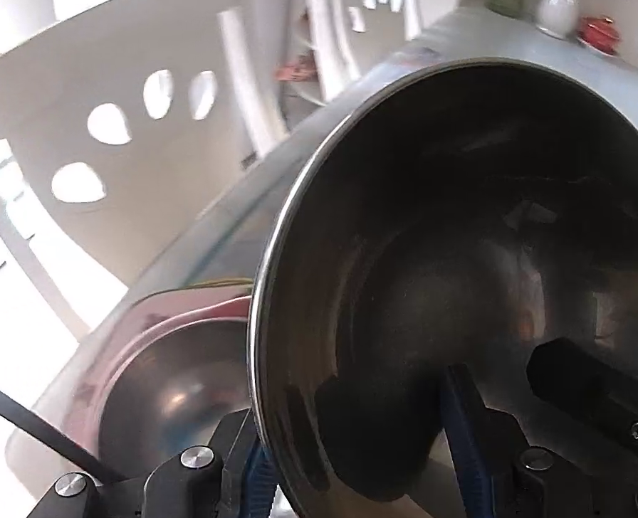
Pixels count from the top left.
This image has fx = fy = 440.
how far between the small red pot at [601, 34] and the point at [456, 52] -> 45.3cm.
how far between the point at [317, 134] and the point at [619, 289] -> 37.2cm.
how far between the point at [631, 262] and the point at [620, 438] -> 5.5cm.
how far between the point at [577, 69] and the point at [590, 223] -> 81.3cm.
Work out how far the small red pot at [601, 34] is from the camera's viewpoint. -> 74.3cm.
